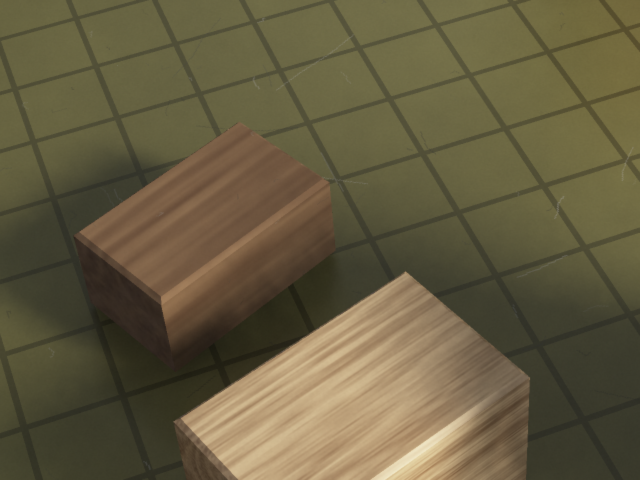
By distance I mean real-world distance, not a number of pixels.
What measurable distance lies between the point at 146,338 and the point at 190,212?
0.035m

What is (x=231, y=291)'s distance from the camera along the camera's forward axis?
16.69 inches

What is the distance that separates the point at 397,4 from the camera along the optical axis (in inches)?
20.67

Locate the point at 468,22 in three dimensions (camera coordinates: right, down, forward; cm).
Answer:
(4.7, -6.9, 51.6)

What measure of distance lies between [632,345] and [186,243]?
0.389 feet

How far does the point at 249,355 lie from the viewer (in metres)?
0.428

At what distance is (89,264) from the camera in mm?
427

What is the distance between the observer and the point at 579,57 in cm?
50.1

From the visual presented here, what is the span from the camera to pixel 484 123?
0.483 meters

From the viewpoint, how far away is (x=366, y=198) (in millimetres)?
465

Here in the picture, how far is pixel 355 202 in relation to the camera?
1.523ft

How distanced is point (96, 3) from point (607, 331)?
21.3cm

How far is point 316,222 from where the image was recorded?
436 millimetres

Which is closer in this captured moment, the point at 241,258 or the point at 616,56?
the point at 241,258

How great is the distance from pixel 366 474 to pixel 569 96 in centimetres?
18.7

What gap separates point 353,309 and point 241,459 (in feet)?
0.156

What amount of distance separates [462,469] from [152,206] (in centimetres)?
11.8

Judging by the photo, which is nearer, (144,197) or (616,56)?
(144,197)

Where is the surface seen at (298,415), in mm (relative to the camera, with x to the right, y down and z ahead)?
(-5, 38, 352)

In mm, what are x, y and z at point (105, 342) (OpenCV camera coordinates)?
(-58, 27, 435)
